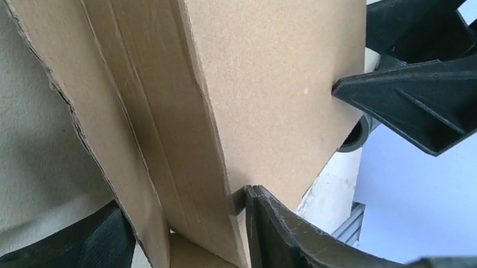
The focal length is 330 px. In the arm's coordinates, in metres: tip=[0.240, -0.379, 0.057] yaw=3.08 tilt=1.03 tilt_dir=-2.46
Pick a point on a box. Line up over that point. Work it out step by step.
Box: pixel (194, 48)
Spot straight below the gripper: (197, 189)
Offset right in the image ≈ -0.024 m
Offset up in the image ≈ 0.061 m
Image right, in the arm's axes = (cos(yaw), sin(yaw)) = (cos(3.08), sin(3.08)) = (-0.998, 0.062)
Image up, in the arm's axes = (-sin(yaw), cos(yaw)) = (-0.062, -0.998)
Move = offset right · image right + offset up · image up = -0.024 · (-0.998, 0.062) + 0.061 · (-0.062, -0.998) = (0.020, -0.062) m
New position = tip + move = (0.240, -0.379) + (0.020, -0.062) = (0.260, -0.441) m
Distance to move = √(0.020² + (-0.062)²) = 0.065 m
Lined up before moving (within 0.02 m)? 0.065 ≥ 0.02, so no
